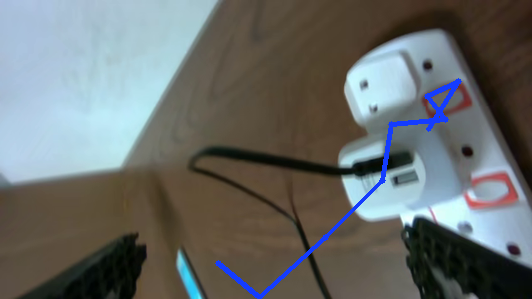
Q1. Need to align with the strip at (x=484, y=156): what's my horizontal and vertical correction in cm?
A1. 12.0 to the right, 0.7 up

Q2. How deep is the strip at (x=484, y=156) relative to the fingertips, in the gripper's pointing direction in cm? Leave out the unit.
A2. 5.9

